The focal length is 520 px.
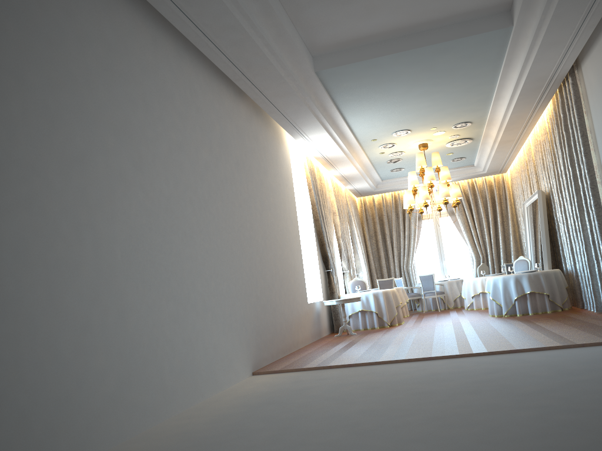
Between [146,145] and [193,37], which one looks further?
[193,37]

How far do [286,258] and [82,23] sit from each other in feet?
18.6

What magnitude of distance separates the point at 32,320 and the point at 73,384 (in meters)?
0.60

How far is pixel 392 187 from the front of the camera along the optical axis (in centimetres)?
1727

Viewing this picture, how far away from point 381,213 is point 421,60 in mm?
10293

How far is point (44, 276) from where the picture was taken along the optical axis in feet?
11.9

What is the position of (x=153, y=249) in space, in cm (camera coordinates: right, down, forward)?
(-143, 24, 505)

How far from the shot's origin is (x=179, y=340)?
5.28 metres

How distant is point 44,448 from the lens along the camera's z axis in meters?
3.39

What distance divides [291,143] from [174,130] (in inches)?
212

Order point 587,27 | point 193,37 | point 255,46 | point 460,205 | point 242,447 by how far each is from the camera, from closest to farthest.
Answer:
point 242,447 → point 193,37 → point 255,46 → point 587,27 → point 460,205

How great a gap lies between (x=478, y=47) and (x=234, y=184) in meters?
4.24

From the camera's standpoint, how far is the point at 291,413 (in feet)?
14.6

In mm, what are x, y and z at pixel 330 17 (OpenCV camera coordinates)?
(389, -2786, 6970)

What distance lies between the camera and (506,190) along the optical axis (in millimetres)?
16975

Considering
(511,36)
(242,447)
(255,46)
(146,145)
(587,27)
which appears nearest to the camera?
(242,447)

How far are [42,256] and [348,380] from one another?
136 inches

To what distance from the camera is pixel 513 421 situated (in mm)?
3415

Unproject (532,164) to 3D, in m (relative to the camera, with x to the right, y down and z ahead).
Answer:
(5.80, -1.53, 13.07)

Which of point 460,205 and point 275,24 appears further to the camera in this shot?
point 460,205

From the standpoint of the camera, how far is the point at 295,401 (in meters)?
4.95

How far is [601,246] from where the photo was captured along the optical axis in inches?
338

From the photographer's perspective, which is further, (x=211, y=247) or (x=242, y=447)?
(x=211, y=247)
